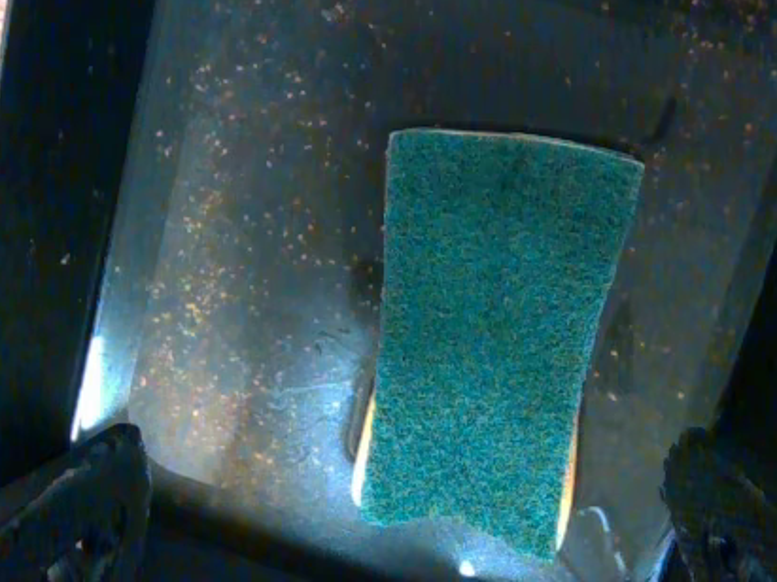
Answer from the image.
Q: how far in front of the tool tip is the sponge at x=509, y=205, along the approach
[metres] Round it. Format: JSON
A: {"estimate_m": 0.07}
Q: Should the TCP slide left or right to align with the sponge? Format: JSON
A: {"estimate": "right"}
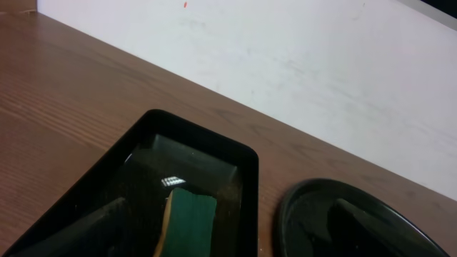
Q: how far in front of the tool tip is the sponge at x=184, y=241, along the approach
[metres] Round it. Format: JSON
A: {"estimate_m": 0.08}
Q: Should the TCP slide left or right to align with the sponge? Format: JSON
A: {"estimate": "left"}
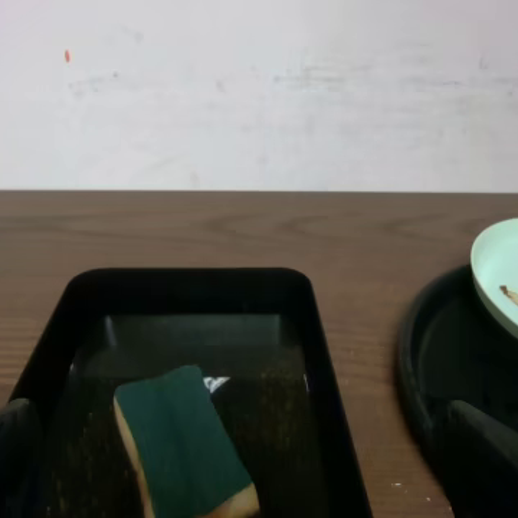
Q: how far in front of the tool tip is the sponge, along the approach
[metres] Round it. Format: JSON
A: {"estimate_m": 0.09}
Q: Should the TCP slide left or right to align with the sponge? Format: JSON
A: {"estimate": "left"}
